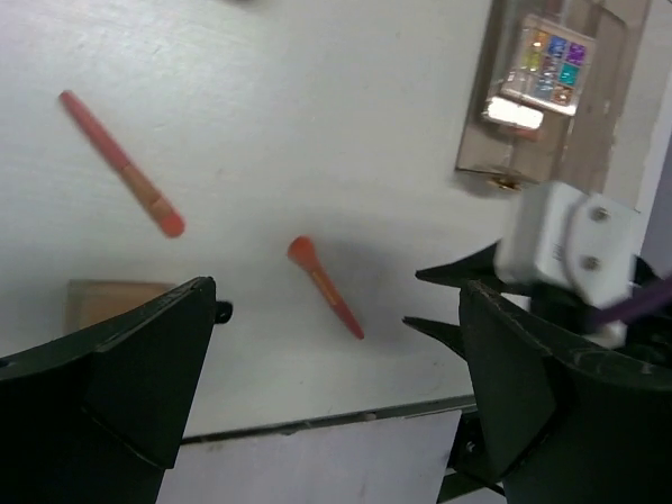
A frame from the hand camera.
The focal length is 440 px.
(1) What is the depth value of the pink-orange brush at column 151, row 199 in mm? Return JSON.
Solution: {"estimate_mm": 285}
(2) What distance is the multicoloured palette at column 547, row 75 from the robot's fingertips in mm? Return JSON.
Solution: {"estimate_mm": 349}
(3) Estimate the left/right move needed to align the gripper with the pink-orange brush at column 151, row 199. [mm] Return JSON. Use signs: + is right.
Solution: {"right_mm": -125}
